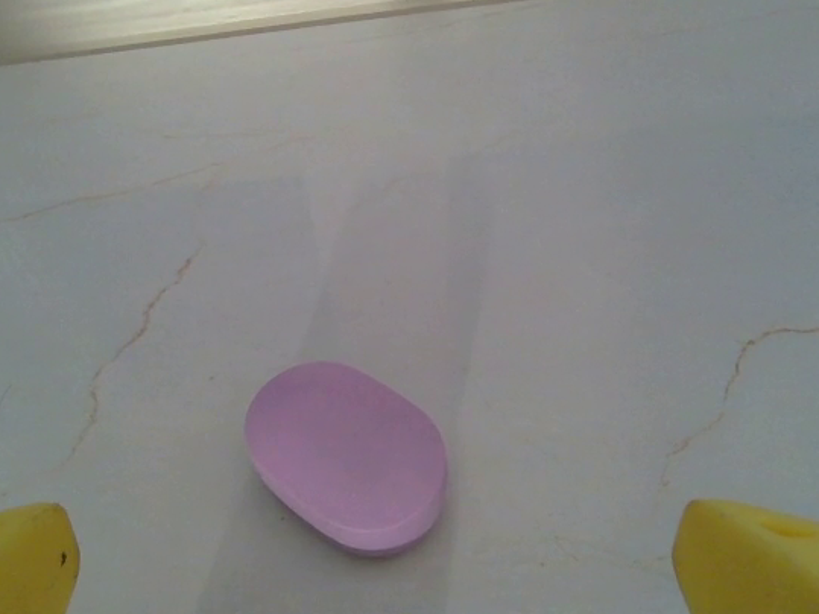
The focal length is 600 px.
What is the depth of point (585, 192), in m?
0.25
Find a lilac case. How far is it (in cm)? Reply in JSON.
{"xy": [344, 449], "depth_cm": 15.4}
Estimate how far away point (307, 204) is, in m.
0.27
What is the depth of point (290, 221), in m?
0.26
